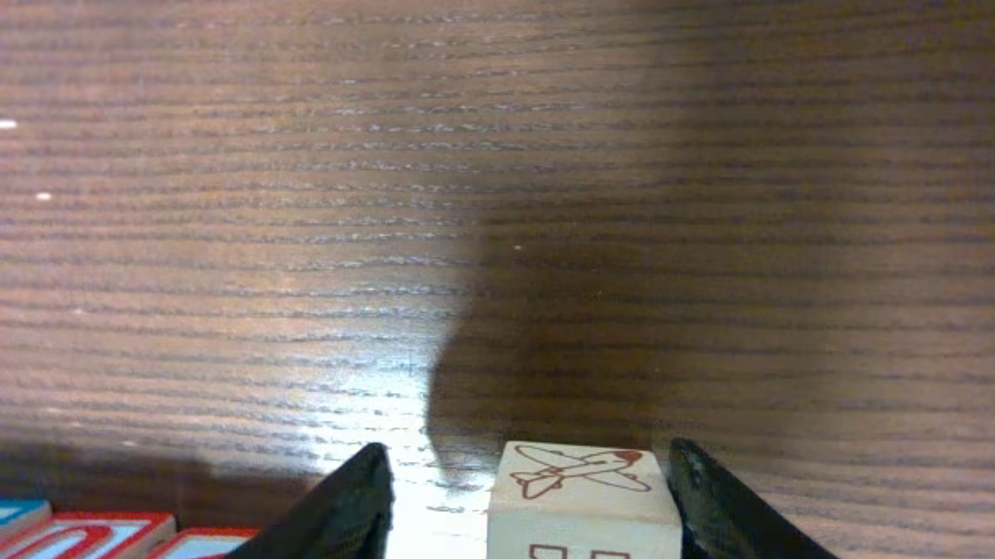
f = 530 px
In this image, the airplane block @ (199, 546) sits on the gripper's left.
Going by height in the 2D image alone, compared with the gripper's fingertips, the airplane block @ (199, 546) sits lower.
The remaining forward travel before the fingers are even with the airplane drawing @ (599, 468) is 5mm.
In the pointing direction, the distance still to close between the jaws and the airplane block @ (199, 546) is 6mm.
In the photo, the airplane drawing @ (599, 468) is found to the right of the gripper.
